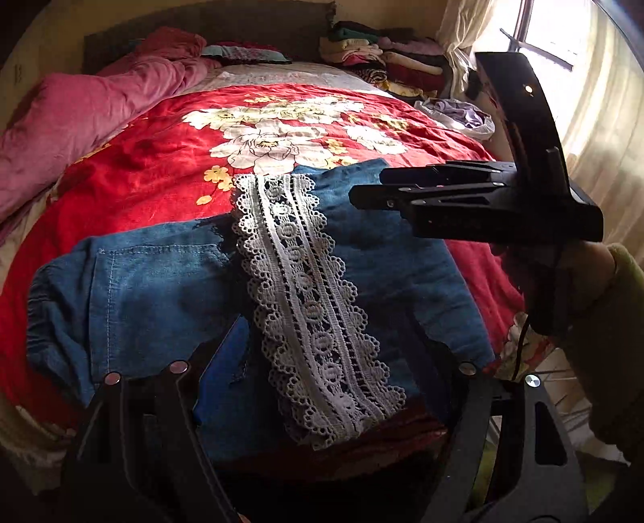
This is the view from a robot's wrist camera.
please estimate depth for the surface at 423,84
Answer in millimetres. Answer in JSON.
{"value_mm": 1425}
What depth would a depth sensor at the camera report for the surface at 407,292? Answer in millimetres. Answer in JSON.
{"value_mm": 182}
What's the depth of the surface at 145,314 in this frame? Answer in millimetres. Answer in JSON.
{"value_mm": 125}
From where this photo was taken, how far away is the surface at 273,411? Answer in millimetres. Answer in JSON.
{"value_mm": 121}
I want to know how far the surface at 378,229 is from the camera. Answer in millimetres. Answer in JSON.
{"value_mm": 210}
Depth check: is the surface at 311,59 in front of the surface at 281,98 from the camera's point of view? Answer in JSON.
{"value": false}
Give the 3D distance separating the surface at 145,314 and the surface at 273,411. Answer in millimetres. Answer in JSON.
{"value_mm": 99}
